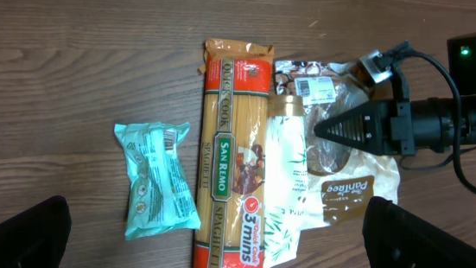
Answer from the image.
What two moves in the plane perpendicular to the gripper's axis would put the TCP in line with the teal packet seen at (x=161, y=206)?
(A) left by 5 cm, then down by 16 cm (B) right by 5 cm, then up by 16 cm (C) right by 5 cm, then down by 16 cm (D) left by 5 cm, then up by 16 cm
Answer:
(A)
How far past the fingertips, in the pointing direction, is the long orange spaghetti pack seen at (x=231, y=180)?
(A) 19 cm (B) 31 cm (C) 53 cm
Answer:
(A)
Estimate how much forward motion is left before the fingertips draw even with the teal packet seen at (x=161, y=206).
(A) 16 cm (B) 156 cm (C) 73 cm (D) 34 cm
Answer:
(A)
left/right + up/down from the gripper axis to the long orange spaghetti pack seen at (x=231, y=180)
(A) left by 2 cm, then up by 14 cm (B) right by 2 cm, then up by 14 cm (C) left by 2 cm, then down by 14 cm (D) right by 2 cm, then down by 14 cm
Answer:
(D)
